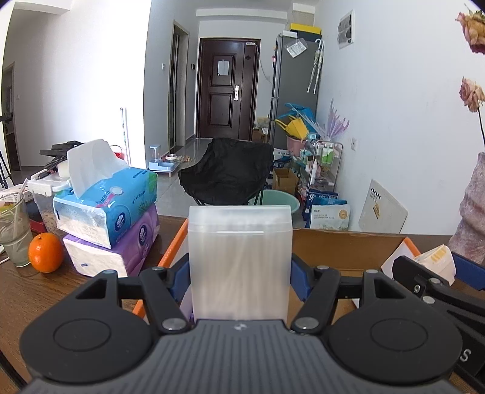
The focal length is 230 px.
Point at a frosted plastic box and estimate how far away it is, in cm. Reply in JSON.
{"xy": [240, 261], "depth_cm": 11.6}
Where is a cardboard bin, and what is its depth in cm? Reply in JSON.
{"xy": [346, 245], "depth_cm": 29.1}
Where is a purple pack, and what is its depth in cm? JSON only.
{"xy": [121, 251], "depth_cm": 23.6}
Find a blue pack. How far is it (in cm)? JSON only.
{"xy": [105, 205], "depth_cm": 21.7}
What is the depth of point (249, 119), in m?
4.15
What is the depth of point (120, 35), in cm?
171.6
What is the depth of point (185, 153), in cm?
328.6
